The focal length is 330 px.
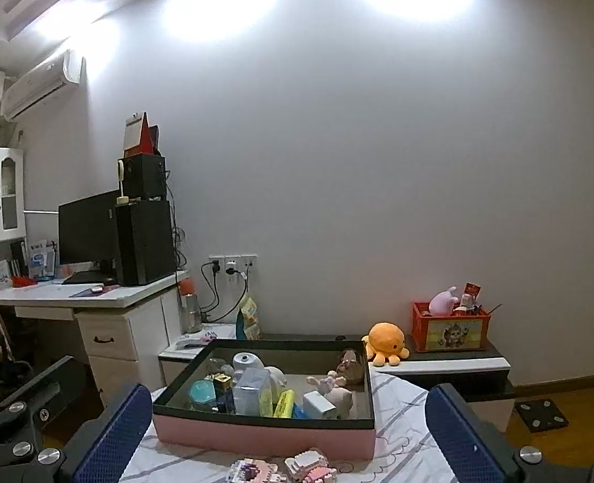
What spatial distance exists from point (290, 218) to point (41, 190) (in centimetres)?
180.8

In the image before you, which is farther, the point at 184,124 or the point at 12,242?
the point at 12,242

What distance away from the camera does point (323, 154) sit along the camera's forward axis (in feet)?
4.800

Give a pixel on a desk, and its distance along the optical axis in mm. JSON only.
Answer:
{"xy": [79, 295], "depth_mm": 1190}

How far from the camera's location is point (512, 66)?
125.9 centimetres

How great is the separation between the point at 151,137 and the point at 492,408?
1935 mm

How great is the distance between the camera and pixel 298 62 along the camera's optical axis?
144.2 centimetres

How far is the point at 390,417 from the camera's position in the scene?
0.389 meters

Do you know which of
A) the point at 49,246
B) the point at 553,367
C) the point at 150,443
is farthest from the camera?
the point at 49,246

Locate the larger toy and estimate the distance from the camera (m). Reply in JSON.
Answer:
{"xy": [252, 479], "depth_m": 0.270}

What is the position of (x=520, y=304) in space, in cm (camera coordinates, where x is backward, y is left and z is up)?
(-135.1, -113.3, -26.5)

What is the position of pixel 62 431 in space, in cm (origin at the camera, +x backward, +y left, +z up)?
(-117.5, 124.8, -94.3)

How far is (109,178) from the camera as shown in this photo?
65.50 inches

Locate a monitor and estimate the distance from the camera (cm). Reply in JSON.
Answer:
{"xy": [88, 232], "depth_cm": 151.9}

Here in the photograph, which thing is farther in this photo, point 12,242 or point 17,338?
point 12,242

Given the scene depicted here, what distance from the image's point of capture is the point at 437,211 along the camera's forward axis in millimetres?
1400

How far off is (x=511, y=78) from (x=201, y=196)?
1.717 meters

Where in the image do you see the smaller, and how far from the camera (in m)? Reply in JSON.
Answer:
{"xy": [311, 468], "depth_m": 0.283}

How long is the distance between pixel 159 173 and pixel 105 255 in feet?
1.700

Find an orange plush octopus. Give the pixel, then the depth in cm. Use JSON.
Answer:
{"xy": [385, 341], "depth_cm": 118.3}

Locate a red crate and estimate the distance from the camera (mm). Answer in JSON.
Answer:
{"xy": [449, 330], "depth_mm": 1218}

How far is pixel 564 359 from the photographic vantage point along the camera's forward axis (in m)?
1.308

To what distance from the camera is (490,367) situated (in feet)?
3.402
